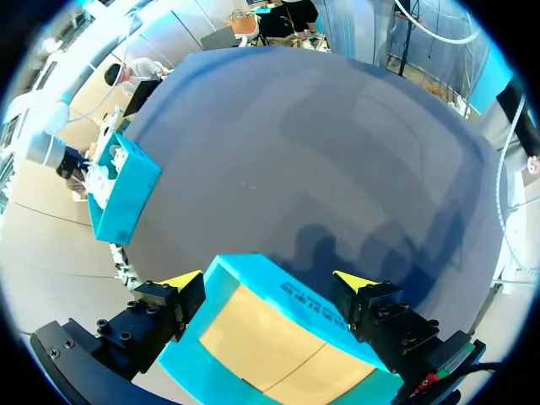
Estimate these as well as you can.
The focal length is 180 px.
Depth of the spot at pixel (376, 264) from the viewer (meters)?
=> 0.267 meters
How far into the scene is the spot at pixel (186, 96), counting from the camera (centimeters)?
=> 57.1 centimeters
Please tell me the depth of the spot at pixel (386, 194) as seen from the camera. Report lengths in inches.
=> 11.4 inches
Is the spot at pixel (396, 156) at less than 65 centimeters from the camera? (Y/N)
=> Y
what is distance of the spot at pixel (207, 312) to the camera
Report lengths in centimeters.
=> 28.0 centimeters
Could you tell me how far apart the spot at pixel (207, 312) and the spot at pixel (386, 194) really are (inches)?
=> 16.0 inches
